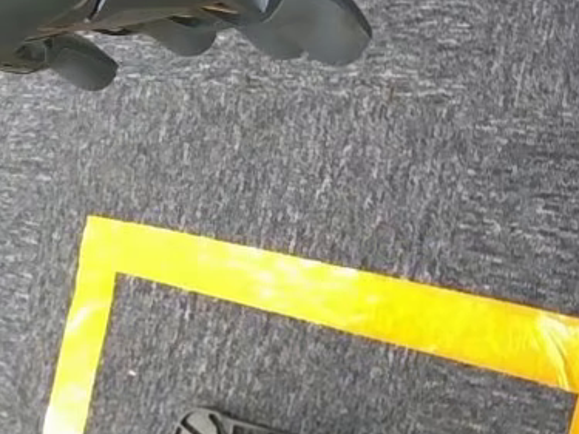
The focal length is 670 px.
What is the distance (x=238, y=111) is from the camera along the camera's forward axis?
71.8cm

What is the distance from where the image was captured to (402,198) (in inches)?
25.26

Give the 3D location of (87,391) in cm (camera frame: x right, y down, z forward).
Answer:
(-24.0, 20.6, 75.3)

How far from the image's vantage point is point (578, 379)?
1.852 feet

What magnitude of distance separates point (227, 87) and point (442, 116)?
0.229m

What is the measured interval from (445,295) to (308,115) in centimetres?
22.4

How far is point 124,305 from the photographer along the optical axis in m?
0.745

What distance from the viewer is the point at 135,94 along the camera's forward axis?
774 mm

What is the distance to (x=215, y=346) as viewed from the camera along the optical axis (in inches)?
27.12

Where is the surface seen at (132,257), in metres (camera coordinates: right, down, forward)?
(-0.182, 0.046, 0.746)

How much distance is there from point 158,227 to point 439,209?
30.2 cm

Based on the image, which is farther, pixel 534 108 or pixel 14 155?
pixel 14 155

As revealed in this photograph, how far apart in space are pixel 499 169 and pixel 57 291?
0.514 m

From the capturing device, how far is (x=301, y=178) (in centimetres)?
68.0

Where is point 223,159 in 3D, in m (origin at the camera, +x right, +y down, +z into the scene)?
(-0.073, -0.061, 0.717)

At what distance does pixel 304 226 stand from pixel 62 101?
368 millimetres

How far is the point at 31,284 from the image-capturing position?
805mm

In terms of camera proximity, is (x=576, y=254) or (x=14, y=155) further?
(x=14, y=155)

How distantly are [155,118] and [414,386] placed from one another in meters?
0.405

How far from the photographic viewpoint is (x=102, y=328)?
0.754 m
